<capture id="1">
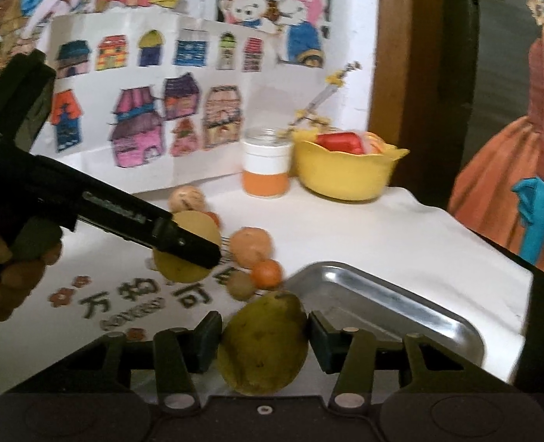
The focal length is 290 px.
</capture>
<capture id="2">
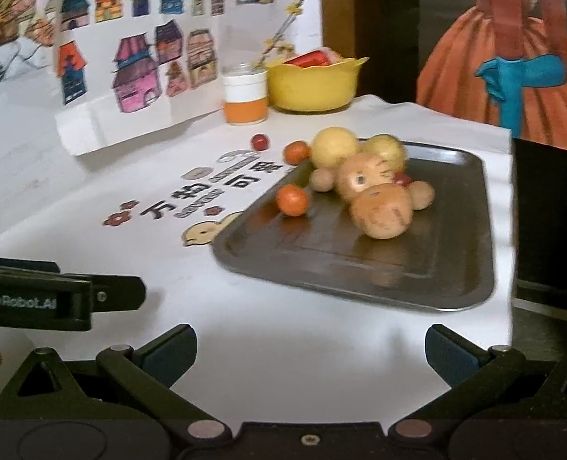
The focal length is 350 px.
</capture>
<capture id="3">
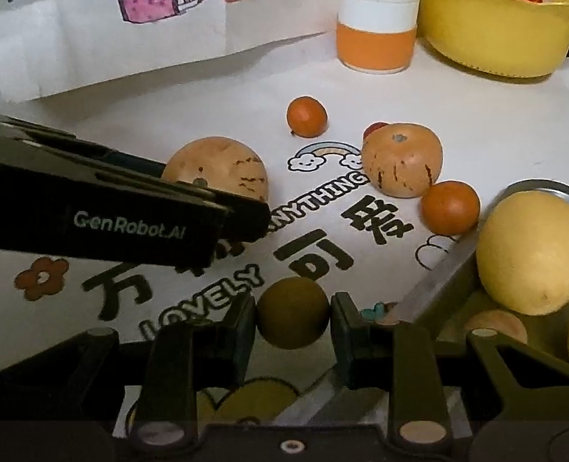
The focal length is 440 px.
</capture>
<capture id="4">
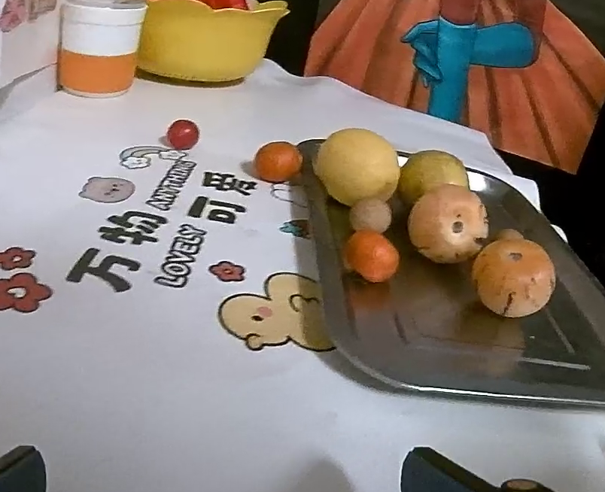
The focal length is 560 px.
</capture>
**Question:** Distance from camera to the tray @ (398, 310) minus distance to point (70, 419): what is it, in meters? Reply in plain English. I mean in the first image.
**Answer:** 0.219m more distance.

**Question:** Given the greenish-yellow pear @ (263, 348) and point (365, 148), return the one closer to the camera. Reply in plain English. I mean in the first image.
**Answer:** The closer one is the greenish-yellow pear @ (263, 348).

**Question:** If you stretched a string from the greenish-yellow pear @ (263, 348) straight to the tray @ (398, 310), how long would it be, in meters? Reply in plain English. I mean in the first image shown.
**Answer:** Somewhere around 0.195m.

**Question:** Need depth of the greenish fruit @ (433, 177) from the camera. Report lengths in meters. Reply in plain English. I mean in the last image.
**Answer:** Approximately 0.363m.

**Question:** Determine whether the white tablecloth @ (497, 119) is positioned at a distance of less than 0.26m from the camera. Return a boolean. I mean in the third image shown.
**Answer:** False

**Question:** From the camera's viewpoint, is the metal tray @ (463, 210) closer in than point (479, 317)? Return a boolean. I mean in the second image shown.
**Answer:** False

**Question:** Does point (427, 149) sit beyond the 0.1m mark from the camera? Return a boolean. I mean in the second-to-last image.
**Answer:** True

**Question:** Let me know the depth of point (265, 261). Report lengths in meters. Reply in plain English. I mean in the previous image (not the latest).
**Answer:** 0.222m, roughly.

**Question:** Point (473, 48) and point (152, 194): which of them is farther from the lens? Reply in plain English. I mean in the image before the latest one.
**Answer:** Point (473, 48).

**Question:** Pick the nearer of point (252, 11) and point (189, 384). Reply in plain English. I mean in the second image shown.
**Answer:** Going with point (189, 384).

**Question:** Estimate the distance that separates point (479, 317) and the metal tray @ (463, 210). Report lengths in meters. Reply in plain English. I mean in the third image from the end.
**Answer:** Roughly 0.139m in a straight line.

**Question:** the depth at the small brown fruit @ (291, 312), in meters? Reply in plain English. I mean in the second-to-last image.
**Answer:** 0.129m, roughly.

